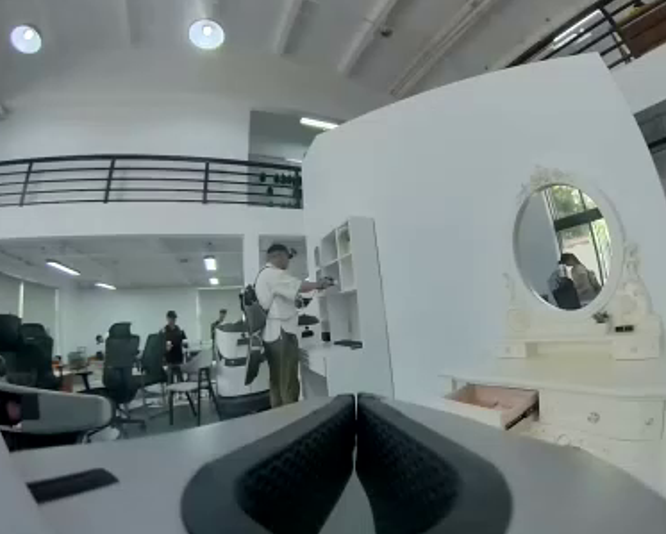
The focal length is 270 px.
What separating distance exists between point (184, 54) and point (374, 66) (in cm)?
412.7

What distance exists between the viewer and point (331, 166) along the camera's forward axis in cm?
334.5

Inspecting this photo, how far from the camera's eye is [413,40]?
4.495 meters

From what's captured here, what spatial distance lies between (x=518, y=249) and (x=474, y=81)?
1.103 metres

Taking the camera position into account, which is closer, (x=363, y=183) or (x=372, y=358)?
(x=372, y=358)

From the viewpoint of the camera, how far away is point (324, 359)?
6.600ft

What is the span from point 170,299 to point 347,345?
15.120 ft

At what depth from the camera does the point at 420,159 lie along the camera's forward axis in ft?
5.969

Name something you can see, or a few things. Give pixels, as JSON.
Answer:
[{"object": "open drawer", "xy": [497, 406]}]

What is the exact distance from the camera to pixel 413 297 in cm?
193.1

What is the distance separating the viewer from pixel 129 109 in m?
3.637

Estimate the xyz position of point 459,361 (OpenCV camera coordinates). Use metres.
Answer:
(0.781, 0.600, 1.512)

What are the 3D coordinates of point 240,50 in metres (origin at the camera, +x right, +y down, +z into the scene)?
(-2.065, -4.544, 4.595)

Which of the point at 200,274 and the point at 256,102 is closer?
the point at 256,102

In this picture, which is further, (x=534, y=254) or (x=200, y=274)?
(x=200, y=274)

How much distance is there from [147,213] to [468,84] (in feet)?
13.188

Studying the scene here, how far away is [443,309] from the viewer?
1643 millimetres

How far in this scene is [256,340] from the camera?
2312mm
